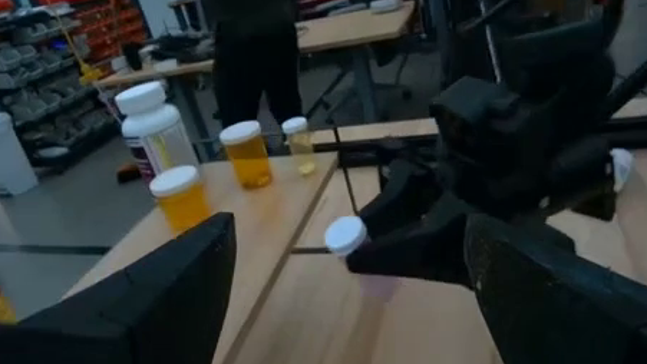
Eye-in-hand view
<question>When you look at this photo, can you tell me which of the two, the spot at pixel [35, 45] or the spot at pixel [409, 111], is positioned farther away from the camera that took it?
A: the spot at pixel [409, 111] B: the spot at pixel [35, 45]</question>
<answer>B</answer>
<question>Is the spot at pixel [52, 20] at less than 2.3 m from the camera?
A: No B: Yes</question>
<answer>A</answer>
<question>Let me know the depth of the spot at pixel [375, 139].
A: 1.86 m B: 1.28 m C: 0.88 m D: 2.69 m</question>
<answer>C</answer>
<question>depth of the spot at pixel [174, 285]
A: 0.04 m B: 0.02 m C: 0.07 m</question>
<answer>C</answer>
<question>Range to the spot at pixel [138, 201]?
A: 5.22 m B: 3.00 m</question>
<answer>B</answer>
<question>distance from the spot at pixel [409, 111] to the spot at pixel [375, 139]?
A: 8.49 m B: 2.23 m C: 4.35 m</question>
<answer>B</answer>
